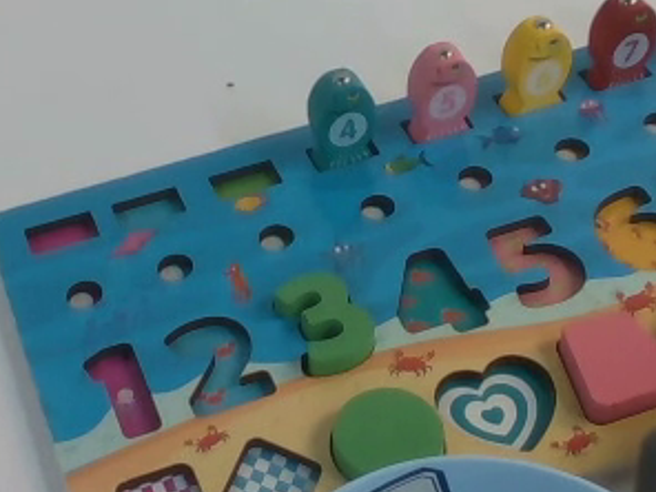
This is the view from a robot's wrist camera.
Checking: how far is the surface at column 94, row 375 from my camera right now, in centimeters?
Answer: approximately 42.0 cm
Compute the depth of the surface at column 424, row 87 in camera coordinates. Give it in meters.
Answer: approximately 0.474 m
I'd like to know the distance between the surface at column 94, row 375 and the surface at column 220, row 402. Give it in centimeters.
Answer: approximately 4.2 cm
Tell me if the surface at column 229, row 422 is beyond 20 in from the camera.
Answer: no
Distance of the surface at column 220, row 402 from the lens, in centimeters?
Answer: approximately 41.3 cm
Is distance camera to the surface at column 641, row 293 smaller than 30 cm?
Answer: no
